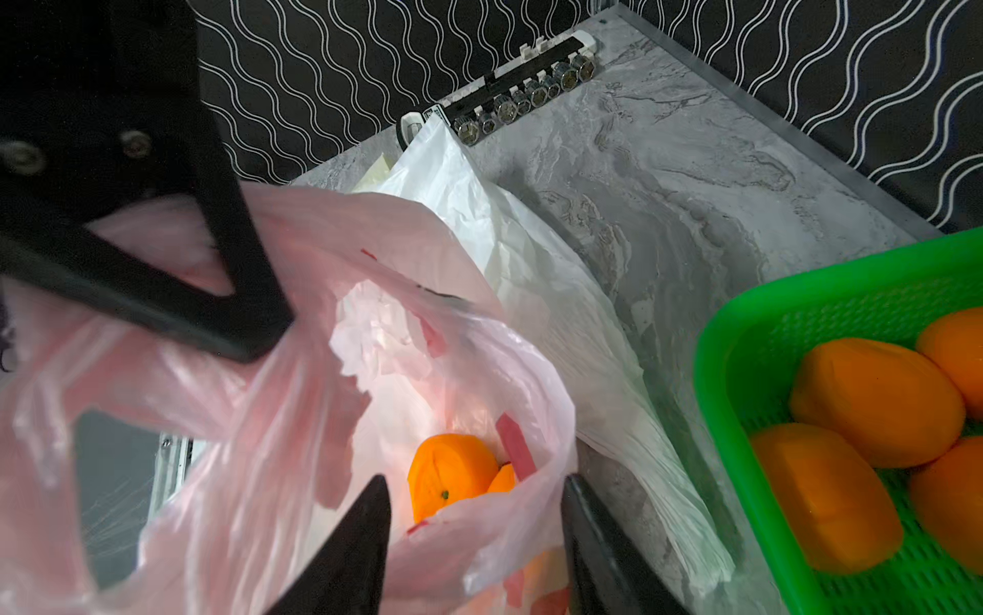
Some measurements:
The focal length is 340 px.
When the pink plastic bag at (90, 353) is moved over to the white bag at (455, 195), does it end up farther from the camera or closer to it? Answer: farther
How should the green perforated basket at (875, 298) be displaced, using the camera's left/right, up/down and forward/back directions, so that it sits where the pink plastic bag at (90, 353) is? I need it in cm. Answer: left by 33.4, down by 1.2 and back by 14.3
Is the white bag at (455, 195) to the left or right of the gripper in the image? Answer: left
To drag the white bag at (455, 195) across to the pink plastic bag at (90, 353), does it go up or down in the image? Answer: down
